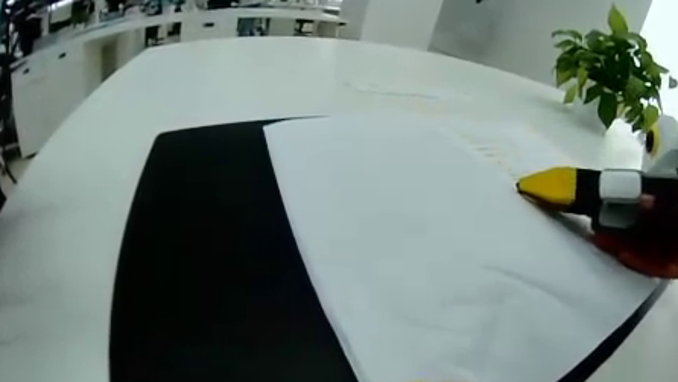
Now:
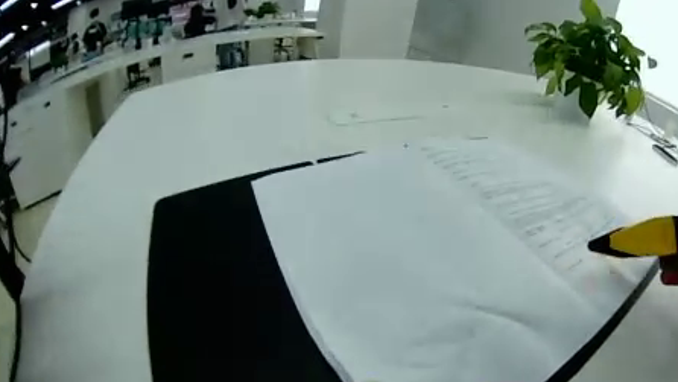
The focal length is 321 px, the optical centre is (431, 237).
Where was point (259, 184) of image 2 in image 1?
[271, 130]
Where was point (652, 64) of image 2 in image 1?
[673, 84]
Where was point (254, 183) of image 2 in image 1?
[266, 128]
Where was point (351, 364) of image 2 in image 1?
[350, 319]
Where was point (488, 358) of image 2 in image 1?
[521, 328]
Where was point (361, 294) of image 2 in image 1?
[374, 244]
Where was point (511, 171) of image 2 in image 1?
[534, 156]
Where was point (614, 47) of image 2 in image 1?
[638, 63]
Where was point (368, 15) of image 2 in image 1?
[392, 9]
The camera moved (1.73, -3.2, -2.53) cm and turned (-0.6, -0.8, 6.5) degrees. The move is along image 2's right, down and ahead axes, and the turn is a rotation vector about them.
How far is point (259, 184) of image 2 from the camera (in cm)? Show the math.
Match in image 1: (271, 130)
Lens distortion: too large to triangulate
Depth ~ 28.6 cm
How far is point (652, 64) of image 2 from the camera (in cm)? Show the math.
Match in image 1: (673, 84)
Lens distortion: too large to triangulate
Depth ~ 70.2 cm
